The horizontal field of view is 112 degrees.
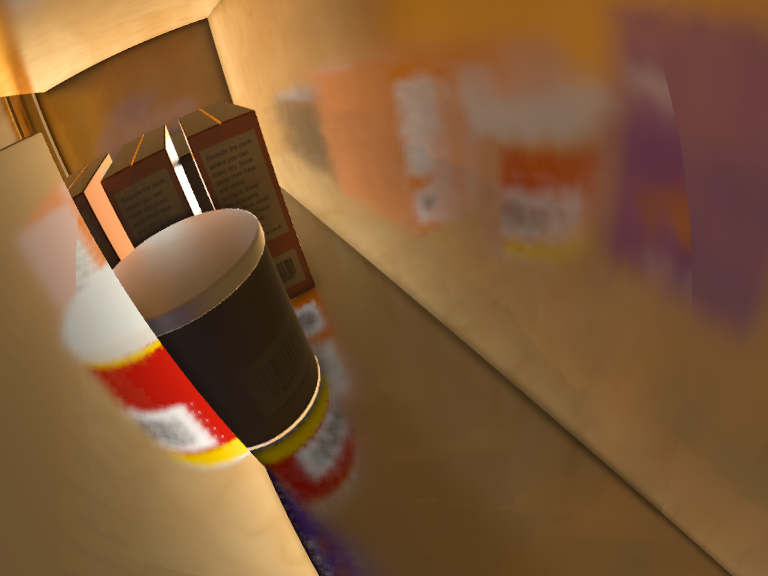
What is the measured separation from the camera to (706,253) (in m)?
0.076

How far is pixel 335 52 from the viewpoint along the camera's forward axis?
0.631 feet

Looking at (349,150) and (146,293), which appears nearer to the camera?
(146,293)

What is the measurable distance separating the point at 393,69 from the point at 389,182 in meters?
0.070

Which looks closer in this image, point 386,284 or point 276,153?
point 386,284

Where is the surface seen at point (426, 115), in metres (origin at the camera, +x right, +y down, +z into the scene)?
(0.018, -0.073, 0.155)

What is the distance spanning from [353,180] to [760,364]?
24.6 cm

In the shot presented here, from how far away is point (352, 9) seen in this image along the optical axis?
0.156m

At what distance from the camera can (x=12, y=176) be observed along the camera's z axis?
0.052 meters

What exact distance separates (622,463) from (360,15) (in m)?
0.236

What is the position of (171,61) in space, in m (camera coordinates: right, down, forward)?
(-0.306, -0.326, 0.443)

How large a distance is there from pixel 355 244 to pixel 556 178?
0.224 m

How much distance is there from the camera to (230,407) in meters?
0.171

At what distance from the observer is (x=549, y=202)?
0.395ft

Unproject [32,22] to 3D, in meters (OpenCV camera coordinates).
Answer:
(-0.201, -0.152, 0.121)

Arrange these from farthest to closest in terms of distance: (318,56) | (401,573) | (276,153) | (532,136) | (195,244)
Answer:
(276,153) → (318,56) → (195,244) → (401,573) → (532,136)

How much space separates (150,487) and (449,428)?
0.151m

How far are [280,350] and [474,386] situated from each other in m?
0.103

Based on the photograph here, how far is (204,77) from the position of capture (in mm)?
481

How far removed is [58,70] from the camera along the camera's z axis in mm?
284

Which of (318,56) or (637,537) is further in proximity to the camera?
(318,56)

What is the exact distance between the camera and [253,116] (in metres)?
0.213

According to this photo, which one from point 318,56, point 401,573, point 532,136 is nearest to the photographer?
point 532,136
